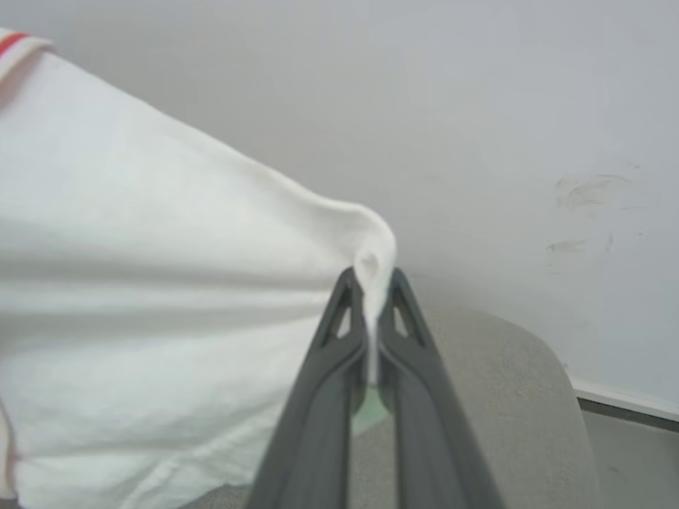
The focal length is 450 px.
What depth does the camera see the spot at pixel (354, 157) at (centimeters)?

Around 57.2 centimeters.

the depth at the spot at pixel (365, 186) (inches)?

Depth: 23.5 inches.

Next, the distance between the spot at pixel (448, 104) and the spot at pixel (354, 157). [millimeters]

The distance is about 135 millimeters.

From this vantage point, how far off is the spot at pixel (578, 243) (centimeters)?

The spot at pixel (578, 243) sits about 59.6 centimeters away.

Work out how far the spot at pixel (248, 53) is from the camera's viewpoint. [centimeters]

Estimated at 50.7 centimeters.

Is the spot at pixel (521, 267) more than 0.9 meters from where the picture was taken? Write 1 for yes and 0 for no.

0

